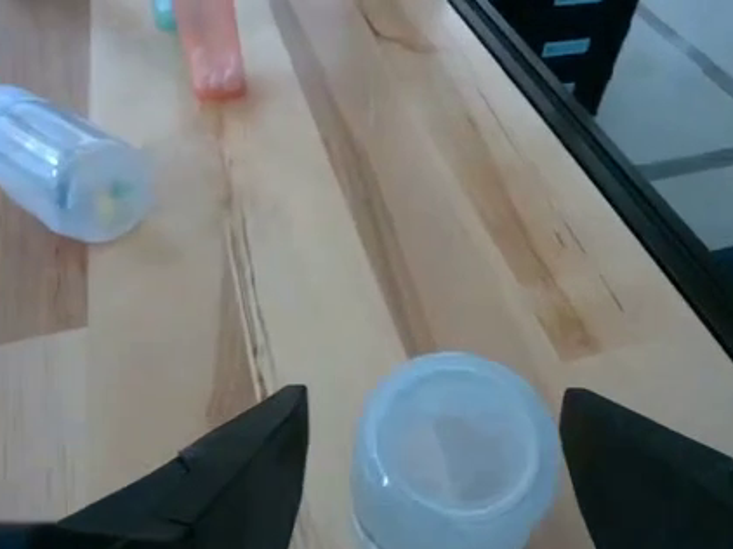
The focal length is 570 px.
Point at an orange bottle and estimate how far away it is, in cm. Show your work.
Location: (223, 87)
Edge pixels: (184, 52), (239, 44)
Span in the image = √((239 - 184)² + (52 - 44)²) = 56 px
Actual span ≈ 2.2 cm
Depth = focal length × actual span / span in the image = 570 × 2.2 / 56 = 22.4 cm
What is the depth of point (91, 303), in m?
0.171
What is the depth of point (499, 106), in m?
0.242
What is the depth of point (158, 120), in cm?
22.7
